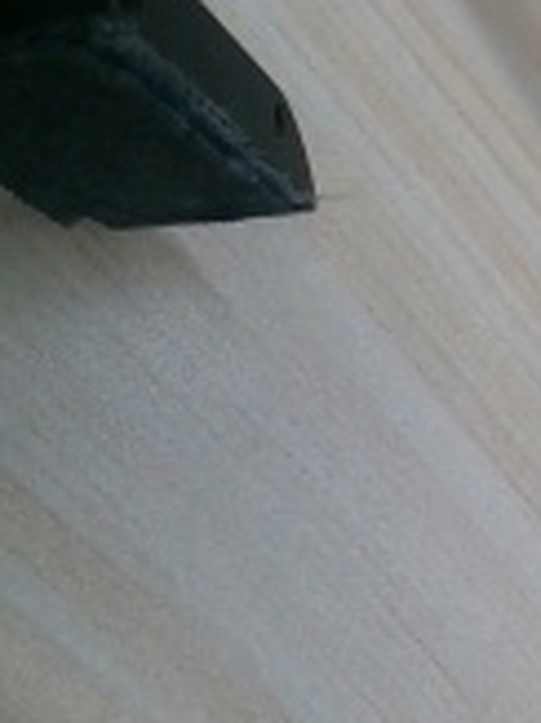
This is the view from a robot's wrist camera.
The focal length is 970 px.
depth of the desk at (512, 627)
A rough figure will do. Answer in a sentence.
I'd say 13 cm.
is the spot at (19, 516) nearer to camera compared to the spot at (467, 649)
Yep.
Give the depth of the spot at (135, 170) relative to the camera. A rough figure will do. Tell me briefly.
Maybe 8 cm.
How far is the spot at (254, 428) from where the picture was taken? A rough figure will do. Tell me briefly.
11 cm, roughly.
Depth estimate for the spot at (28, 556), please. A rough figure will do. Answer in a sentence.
That's 10 cm.
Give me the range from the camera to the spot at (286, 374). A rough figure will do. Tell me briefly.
About 12 cm from the camera.
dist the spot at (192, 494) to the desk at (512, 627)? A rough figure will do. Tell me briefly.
Straight line: 5 cm.
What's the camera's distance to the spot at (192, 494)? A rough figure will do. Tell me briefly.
Approximately 11 cm.
